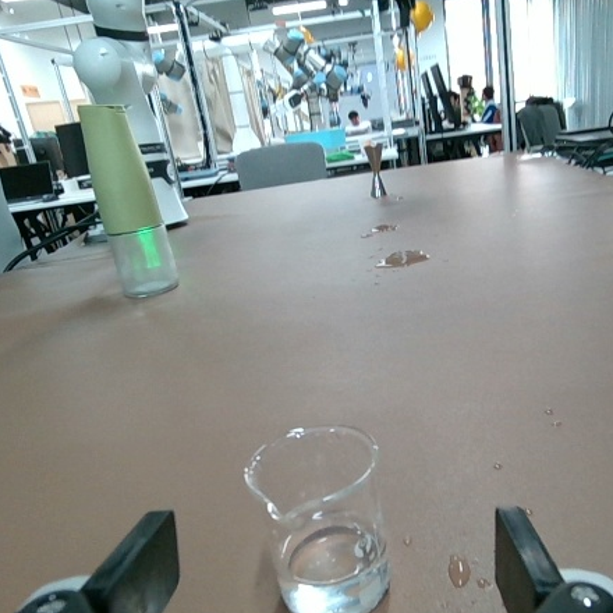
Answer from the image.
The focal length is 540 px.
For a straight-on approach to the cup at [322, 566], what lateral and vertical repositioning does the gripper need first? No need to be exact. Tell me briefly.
Shift 1 centimeter left and 4 centimeters down.
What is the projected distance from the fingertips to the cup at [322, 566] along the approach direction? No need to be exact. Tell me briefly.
Around 4 centimeters forward.
